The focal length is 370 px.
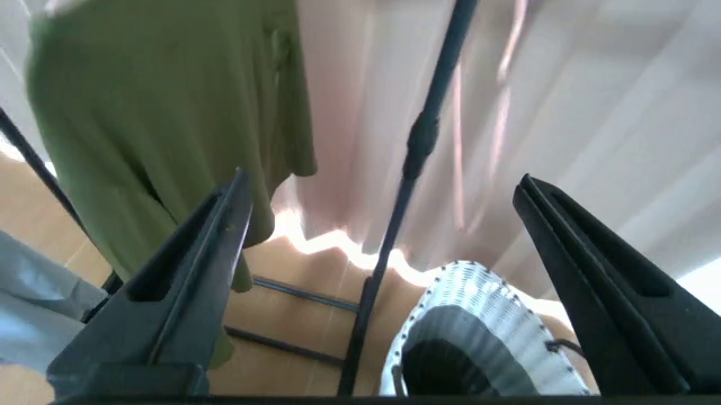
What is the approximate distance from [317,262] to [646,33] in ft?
3.00

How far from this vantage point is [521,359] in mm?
739

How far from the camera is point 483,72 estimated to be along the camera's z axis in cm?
58.2

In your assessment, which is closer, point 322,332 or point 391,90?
point 391,90

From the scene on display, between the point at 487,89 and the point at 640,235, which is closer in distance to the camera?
the point at 487,89

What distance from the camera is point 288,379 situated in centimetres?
93.9

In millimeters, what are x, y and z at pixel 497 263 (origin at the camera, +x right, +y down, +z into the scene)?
(411, 181, 1070)

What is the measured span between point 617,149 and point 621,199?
0.17 m

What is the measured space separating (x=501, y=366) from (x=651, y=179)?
1.616ft

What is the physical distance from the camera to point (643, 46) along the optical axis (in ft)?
1.69

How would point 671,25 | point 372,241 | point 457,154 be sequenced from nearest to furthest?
point 671,25
point 457,154
point 372,241

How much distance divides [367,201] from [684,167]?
2.074 feet

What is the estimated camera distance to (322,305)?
1.05m

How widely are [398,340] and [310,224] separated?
515 mm

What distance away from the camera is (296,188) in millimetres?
921

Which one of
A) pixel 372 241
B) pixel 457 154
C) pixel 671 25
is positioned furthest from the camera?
pixel 372 241

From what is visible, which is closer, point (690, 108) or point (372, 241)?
point (690, 108)

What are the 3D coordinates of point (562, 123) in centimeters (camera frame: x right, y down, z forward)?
(36.2, -13.9, 64.1)

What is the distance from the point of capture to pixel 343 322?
1.03 m

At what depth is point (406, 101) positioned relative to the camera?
645mm

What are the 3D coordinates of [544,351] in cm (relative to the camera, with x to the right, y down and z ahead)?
(34.2, 27.3, 66.2)

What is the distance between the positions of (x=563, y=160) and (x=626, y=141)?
10.5cm

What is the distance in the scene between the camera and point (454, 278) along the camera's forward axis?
30.16 inches
